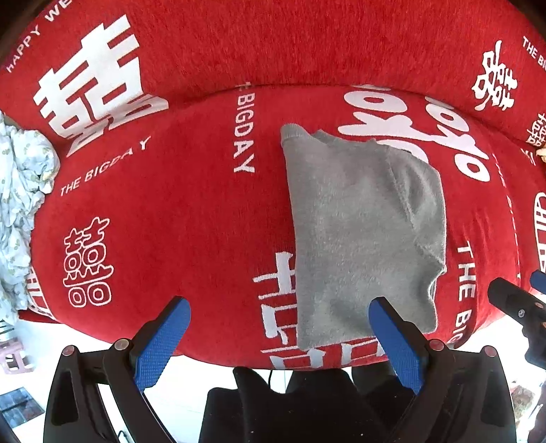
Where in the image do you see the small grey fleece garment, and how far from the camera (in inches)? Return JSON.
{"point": [362, 234], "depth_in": 9.5}
